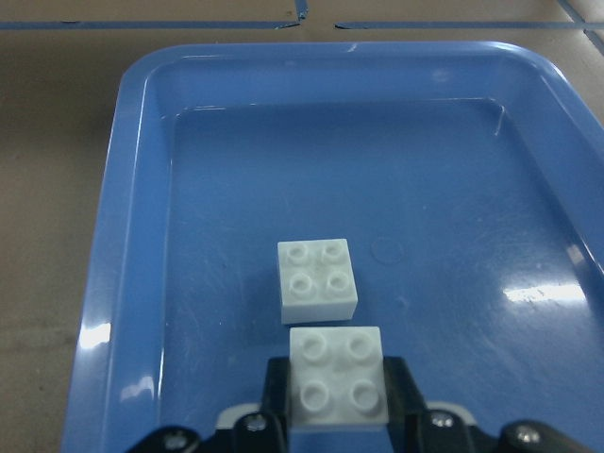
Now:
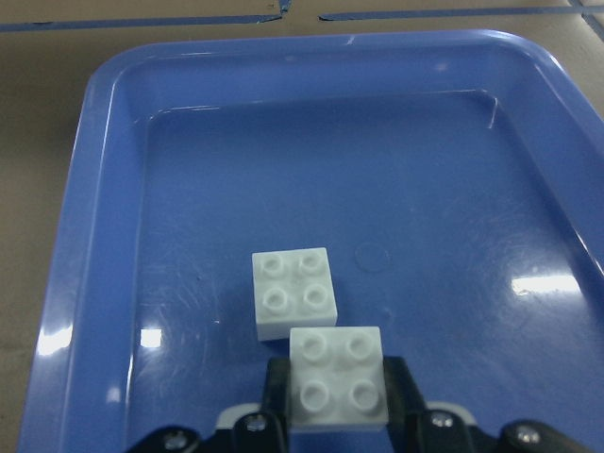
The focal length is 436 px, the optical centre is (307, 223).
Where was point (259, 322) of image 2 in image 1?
[285, 305]
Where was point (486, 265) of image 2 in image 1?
[493, 260]
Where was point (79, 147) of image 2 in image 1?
[115, 140]
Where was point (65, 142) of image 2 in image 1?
[95, 136]
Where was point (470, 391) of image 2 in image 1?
[479, 374]
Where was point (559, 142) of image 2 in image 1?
[562, 149]
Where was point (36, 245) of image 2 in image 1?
[70, 231]
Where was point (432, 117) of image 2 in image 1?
[443, 122]
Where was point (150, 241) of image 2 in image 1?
[178, 230]
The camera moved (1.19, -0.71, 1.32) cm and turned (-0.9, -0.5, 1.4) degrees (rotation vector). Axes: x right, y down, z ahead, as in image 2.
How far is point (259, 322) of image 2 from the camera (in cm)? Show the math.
Same point in image 1: (285, 305)
Lens distortion: small
Without the rotation = (285, 305) rotated by (0.9, 0.5, -1.4) degrees = (291, 298)
Parallax in x = 291 - 259 = 32 px
Pixels from centre = 291 - 307 = -16 px
Depth = (focal length * move right - pixels from centre * move ahead) / parallax = (436 * 1.19 - (-16) * 1.32) / 32 = (518.84 - (-21.12)) / 32 = 539.96 / 32 = 16.9 cm
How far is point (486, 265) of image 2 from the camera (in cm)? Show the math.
Same point in image 1: (493, 260)
Lens distortion: small
Without the rotation = (493, 260) rotated by (0.9, 0.5, -1.4) degrees = (498, 249)
Parallax in y = 249 - 265 = -16 px
Pixels from centre = 249 - 223 = 26 px
Depth = (focal length * move down - pixels from centre * move ahead) / parallax = (436 * (-0.71) - 26 * 1.32) / (-16) = (-309.56 - 34.32) / (-16) = -343.88 / (-16) = 21.5 cm
